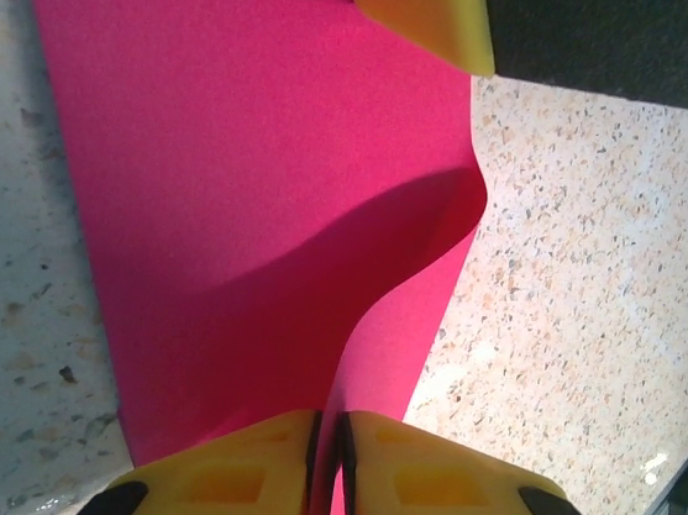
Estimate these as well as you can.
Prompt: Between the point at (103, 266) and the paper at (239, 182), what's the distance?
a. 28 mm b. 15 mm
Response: a

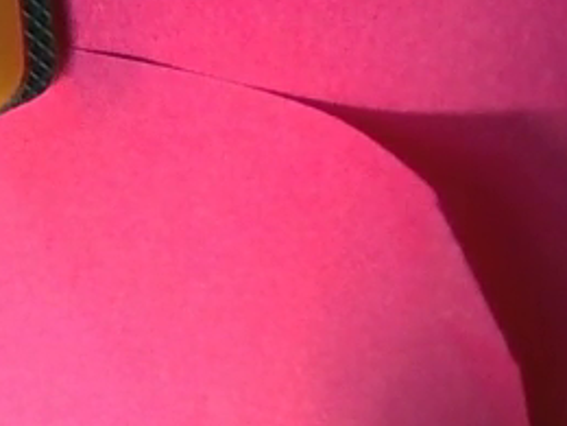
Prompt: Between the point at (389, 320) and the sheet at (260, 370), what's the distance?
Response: 18 mm

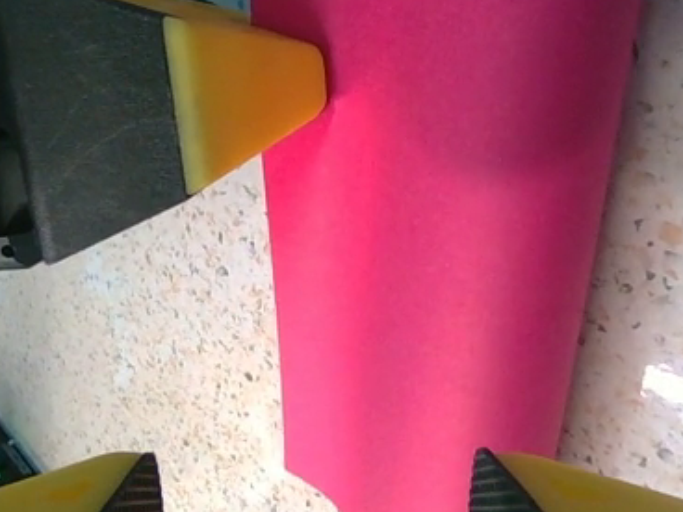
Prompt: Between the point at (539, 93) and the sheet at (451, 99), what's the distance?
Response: 18 mm

